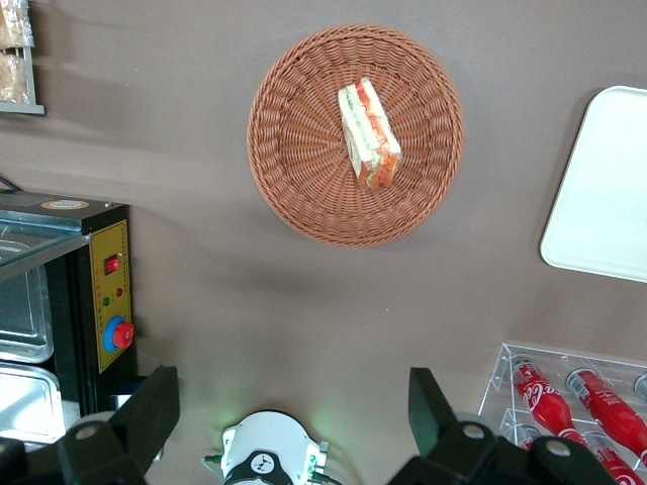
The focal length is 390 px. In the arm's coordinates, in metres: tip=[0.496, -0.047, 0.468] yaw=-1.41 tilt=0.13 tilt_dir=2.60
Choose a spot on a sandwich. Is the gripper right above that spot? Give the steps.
Sandwich: pixel (368, 135)
Where the gripper would land: (342, 203)
Gap right in the image ≈ 0.035 m
Gap up in the image ≈ 0.098 m
Image right, in the arm's axes = (cos(yaw), sin(yaw)) = (cos(-1.41), sin(-1.41)) = (0.160, -0.987)
Image up, in the arm's axes = (-sin(yaw), cos(yaw)) = (0.987, 0.160)
Move = gap right × image right + gap up × image up = 0.035 × (0.160, -0.987) + 0.098 × (0.987, 0.160) = (0.102, -0.019) m
New position = tip + move = (0.496, -0.047) + (0.102, -0.019) = (0.598, -0.066) m
Length of the move = √(0.102² + (-0.019)²) = 0.104 m
Lined up (within 0.02 m)? 0.104 ≥ 0.02, so no
